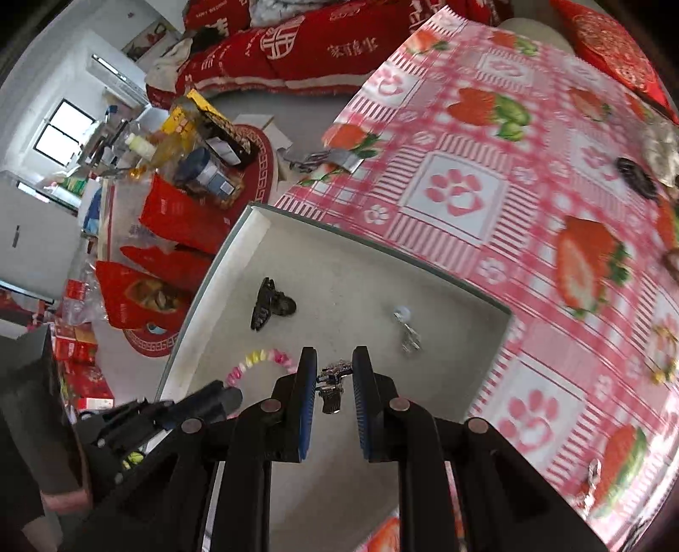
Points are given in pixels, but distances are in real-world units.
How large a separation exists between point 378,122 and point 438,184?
10.4cm

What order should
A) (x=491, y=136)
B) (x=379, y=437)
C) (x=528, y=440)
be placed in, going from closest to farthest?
(x=379, y=437) → (x=528, y=440) → (x=491, y=136)

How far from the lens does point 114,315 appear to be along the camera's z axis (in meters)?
0.358

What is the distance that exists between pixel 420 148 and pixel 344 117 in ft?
0.299

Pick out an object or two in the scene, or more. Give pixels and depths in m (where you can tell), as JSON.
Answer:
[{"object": "tray", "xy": [467, 306], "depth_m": 0.141}, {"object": "hair clip", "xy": [270, 304], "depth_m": 0.193}, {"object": "small silver clip-like ornament", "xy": [333, 384], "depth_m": 0.123}, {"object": "silver earring", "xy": [408, 329], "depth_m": 0.161}, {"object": "bracelet", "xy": [259, 365]}]

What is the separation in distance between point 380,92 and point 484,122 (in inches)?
4.74

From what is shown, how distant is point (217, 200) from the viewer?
0.530 metres

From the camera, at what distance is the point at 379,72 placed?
0.221m

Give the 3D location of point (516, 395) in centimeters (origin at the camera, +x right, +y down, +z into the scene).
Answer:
(11.8, 6.8, 12.8)

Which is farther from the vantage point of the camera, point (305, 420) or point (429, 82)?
point (429, 82)

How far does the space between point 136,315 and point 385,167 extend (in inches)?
19.57

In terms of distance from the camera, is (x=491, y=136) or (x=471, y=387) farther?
(x=491, y=136)

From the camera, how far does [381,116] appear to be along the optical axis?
22.7cm

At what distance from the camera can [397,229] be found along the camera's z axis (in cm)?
18.8

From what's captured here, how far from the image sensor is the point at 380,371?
0.529 ft

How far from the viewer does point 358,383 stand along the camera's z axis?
0.088 metres

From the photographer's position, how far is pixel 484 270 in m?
0.156

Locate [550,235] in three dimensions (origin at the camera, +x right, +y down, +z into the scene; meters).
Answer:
(0.161, -0.040, 0.140)
